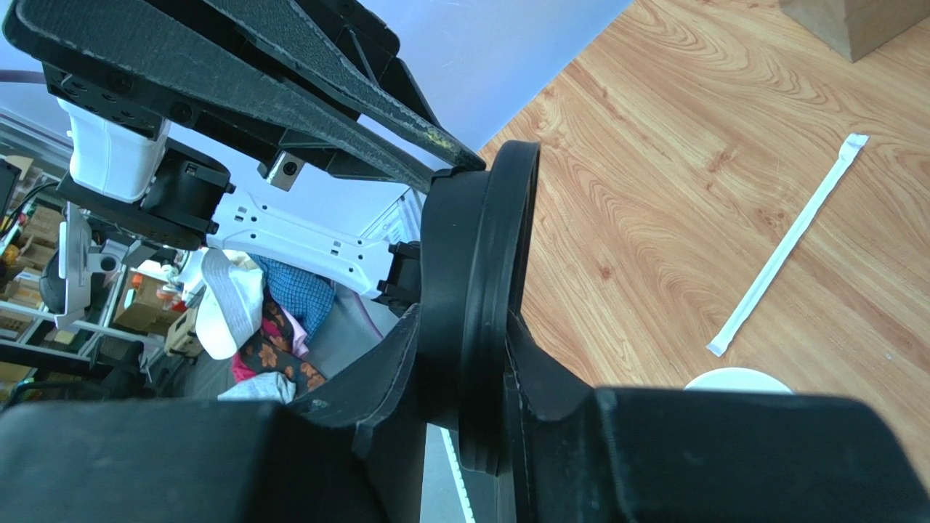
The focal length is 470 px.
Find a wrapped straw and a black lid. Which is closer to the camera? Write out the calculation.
Wrapped straw: pixel (785, 245), depth ~ 42.3 cm
Black lid: pixel (487, 295), depth ~ 10.2 cm
Comparison: 10.2 < 42.3
Closer: black lid
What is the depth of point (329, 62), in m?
0.131
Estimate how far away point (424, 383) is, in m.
0.109
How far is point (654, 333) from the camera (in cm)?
47.5
